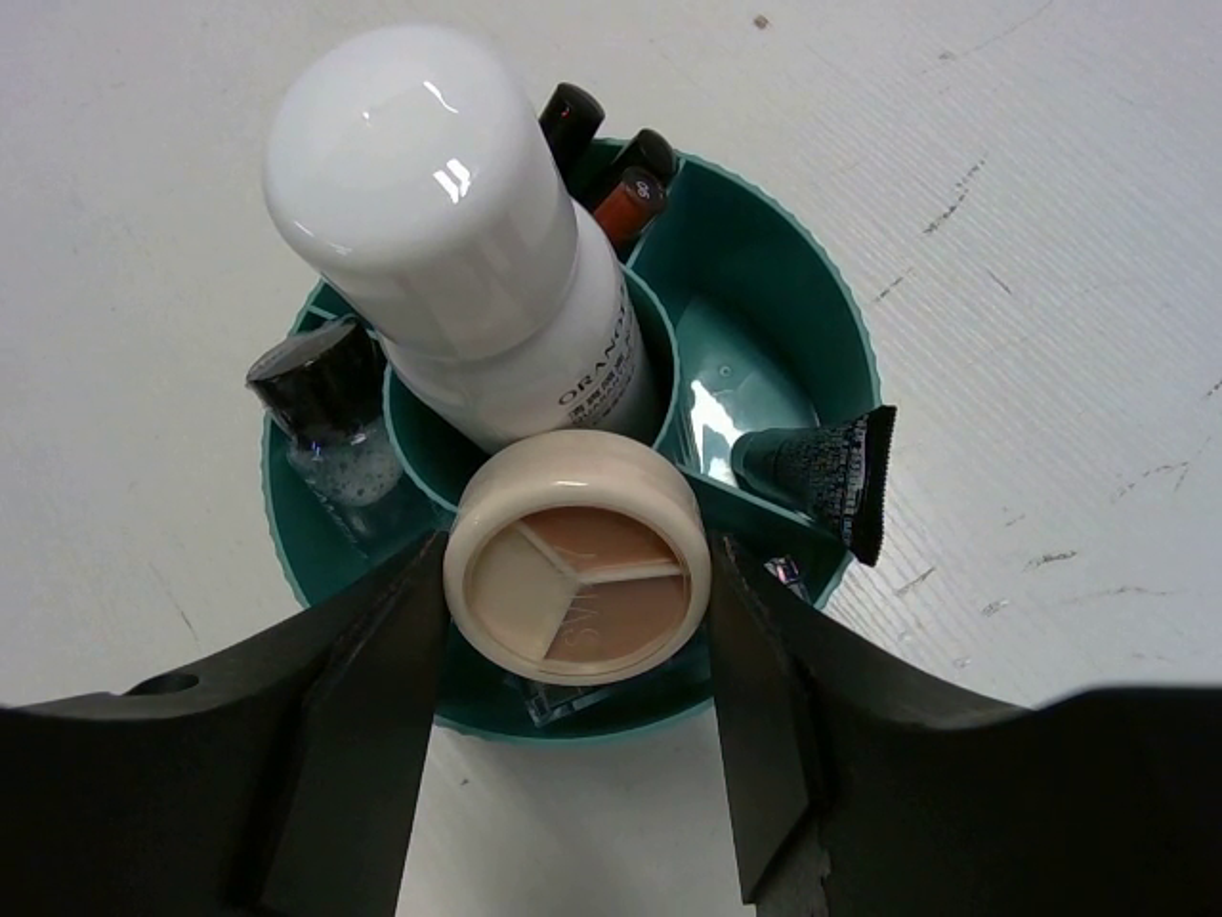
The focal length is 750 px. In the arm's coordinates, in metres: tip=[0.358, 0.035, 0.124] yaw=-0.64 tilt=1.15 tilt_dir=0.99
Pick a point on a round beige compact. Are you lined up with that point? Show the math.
Round beige compact: at (579, 549)
Where the gripper would land, going straight down: (580, 553)
Offset right in the image ≈ 0.003 m
Offset up in the image ≈ -0.002 m
Image right, in the arm's axes = (cos(yaw), sin(yaw)) = (cos(-0.64), sin(-0.64)) = (0.802, -0.597)
Image up, in the arm's axes = (-sin(yaw), cos(yaw)) = (0.597, 0.802)
Move = offset right * image right + offset up * image up = 0.003 * (0.802, -0.597) + (-0.002) * (0.597, 0.802) = (0.001, -0.003) m
Goal = tip + move = (0.358, 0.035) + (0.001, -0.003) = (0.359, 0.032) m
Distance to move = sqrt(0.001^2 + (-0.003)^2) = 0.003 m
Lined up (within 0.02 m)? 0.003 < 0.02, so yes
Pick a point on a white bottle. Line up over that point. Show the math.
White bottle: at (413, 186)
Where the gripper would land, going straight down: (580, 553)
Offset right in the image ≈ -0.007 m
Offset up in the image ≈ 0.031 m
Image right, in the arm's axes = (cos(yaw), sin(yaw)) = (cos(-0.64), sin(-0.64)) = (0.802, -0.597)
Image up, in the arm's axes = (-sin(yaw), cos(yaw)) = (0.597, 0.802)
Move = offset right * image right + offset up * image up = -0.007 * (0.802, -0.597) + 0.031 * (0.597, 0.802) = (0.013, 0.029) m
Goal = tip + move = (0.358, 0.035) + (0.013, 0.029) = (0.371, 0.064) m
Distance to move = sqrt(0.013^2 + 0.029^2) = 0.032 m
Already lined up (within 0.02 m)? 0.032 >= 0.02, so no
